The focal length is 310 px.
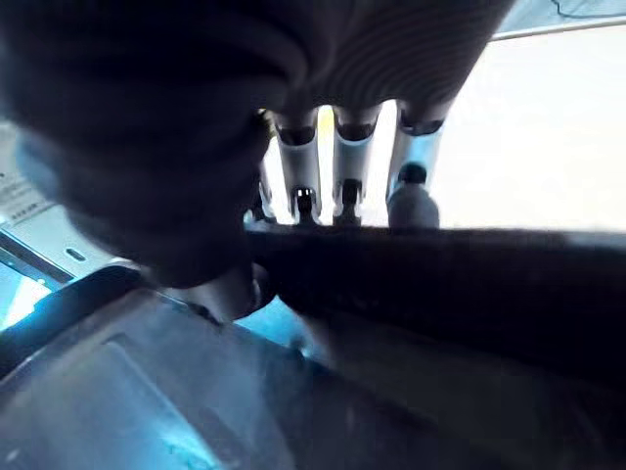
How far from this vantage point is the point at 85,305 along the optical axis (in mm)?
171

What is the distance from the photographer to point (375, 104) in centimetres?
8.7

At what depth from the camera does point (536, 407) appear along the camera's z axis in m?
0.07

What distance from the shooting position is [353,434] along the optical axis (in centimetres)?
8.5

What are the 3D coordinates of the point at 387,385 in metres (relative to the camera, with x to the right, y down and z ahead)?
(0.026, 0.039, 0.089)

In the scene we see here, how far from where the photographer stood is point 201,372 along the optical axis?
0.394ft

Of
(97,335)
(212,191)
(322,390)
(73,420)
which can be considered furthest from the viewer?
(97,335)

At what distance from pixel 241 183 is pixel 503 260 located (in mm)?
61

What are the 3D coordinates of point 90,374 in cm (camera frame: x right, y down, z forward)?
(-9.5, 5.7, 14.1)

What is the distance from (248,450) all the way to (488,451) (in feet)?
0.21

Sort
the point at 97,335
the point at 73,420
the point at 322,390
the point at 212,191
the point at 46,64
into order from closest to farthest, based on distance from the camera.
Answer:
the point at 46,64, the point at 212,191, the point at 322,390, the point at 73,420, the point at 97,335

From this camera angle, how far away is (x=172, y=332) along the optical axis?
0.470 feet

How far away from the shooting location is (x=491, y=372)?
0.08 meters

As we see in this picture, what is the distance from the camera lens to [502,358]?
0.08m

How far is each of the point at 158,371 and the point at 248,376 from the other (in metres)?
0.04

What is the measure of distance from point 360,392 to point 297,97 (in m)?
0.09

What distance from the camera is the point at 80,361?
0.15m

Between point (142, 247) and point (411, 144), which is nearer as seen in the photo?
point (142, 247)

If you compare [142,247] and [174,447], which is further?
[174,447]

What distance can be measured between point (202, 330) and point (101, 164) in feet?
0.33

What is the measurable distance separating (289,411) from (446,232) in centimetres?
7.0

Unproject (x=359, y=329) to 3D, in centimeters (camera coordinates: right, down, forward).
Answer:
(2.1, 2.7, 10.3)

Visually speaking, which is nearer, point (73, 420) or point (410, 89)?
point (410, 89)
